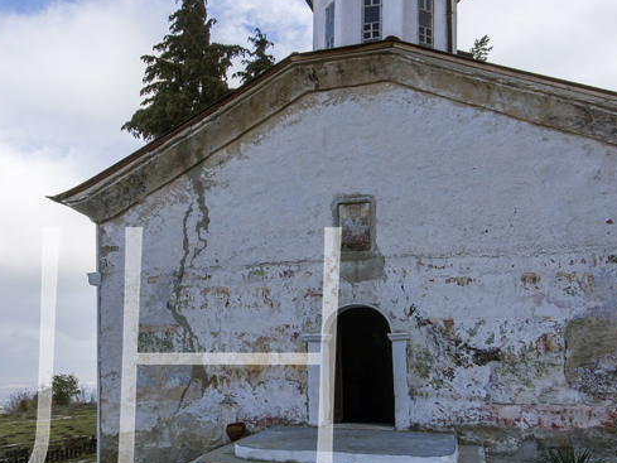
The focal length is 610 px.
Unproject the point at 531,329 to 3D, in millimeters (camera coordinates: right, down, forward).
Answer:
(3089, 1350, 8247)

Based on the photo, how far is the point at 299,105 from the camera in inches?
394

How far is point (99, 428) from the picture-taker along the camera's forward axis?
1045 centimetres

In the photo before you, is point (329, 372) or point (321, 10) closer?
point (329, 372)

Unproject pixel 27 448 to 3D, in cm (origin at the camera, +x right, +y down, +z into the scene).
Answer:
(-631, 486, 1428)

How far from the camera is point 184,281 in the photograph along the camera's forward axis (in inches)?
408

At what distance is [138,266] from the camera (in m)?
10.7

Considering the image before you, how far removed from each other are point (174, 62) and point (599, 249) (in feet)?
49.2

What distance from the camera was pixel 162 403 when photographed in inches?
403

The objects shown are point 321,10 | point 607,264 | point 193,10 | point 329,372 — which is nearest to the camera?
point 607,264

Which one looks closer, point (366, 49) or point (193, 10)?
point (366, 49)

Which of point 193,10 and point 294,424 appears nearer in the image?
point 294,424

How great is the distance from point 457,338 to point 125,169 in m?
6.30

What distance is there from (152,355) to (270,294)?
7.75ft

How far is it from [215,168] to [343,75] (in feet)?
8.86

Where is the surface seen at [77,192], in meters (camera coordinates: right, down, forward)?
(-4.04, -0.71, 10.90)

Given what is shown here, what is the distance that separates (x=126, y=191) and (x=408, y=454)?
21.7 ft

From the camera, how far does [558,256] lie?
8230mm

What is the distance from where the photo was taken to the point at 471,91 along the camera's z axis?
29.2ft

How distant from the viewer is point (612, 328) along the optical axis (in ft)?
25.9

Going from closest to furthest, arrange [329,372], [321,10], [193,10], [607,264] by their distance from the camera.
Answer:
1. [607,264]
2. [329,372]
3. [321,10]
4. [193,10]

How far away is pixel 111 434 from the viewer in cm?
1044

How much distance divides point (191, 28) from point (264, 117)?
35.0ft
